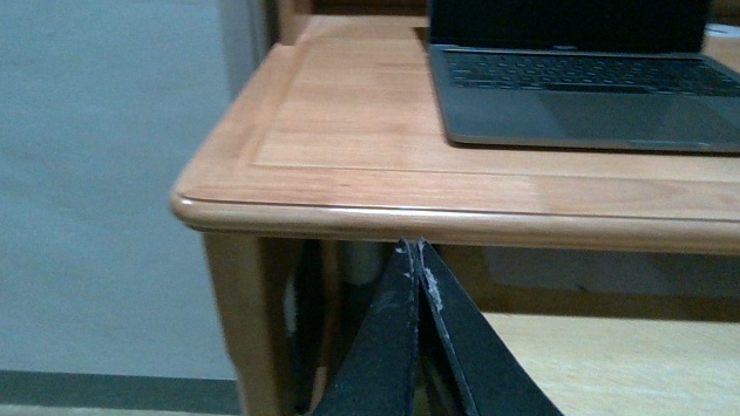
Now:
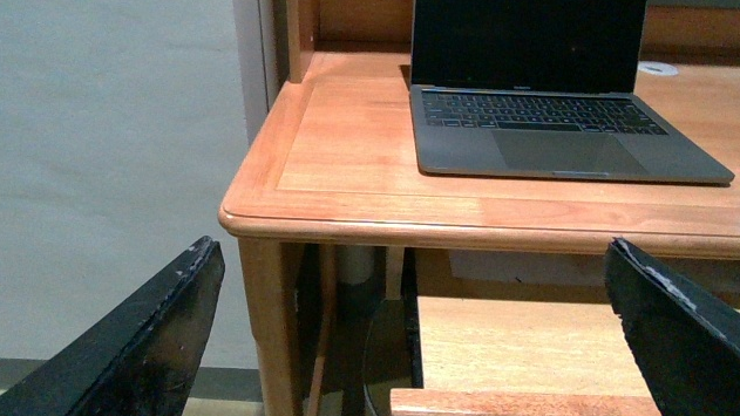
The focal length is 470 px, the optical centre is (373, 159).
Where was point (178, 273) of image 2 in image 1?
on the gripper
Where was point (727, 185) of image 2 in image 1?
out of view
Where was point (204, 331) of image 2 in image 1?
on the gripper
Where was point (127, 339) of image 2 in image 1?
on the gripper
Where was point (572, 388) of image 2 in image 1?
out of view
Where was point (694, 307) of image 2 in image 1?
on the gripper
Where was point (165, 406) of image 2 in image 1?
on the gripper
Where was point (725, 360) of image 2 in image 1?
on the gripper
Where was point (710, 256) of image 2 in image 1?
out of view
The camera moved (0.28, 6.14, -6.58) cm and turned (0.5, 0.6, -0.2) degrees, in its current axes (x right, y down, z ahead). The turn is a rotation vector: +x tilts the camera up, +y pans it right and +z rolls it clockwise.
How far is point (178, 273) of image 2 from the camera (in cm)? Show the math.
In image 1: it moves with the camera, so can't triangulate
Depth ≈ 8.4 cm
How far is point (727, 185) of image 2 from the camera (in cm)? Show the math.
In image 1: out of view, so can't triangulate
Depth ≈ 42.5 cm
